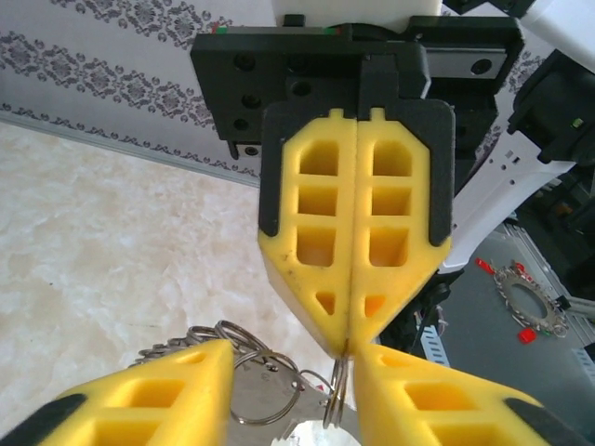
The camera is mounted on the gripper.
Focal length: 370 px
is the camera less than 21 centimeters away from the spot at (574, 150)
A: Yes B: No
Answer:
B: No
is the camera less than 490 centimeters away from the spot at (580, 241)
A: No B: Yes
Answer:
B: Yes
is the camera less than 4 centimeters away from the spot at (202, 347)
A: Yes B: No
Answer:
B: No
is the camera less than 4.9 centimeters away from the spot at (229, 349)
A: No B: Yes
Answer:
A: No
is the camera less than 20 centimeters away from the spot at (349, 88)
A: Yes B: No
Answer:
A: Yes
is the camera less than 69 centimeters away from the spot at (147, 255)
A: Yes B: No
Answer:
A: Yes
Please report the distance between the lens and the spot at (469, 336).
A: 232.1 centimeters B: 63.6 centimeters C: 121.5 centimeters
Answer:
B: 63.6 centimeters
